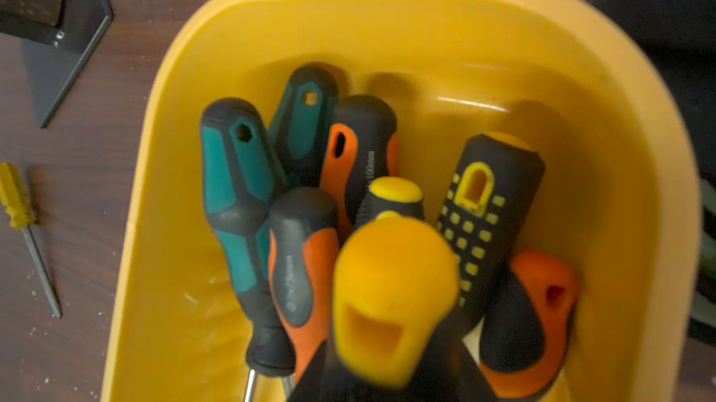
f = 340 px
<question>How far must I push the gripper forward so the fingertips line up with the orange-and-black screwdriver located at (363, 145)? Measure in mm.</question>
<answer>Approx. 57 millimeters.</answer>
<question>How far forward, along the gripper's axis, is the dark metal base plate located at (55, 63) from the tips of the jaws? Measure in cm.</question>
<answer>Approx. 25.9 centimeters.</answer>
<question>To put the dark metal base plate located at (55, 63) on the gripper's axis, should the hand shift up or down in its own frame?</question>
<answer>Up.</answer>
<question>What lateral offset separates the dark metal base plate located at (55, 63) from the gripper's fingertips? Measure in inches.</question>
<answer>12.2 inches left.</answer>
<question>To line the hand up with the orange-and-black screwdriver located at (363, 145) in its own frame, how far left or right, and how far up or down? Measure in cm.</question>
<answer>1.1 centimeters left, 3.6 centimeters up.</answer>
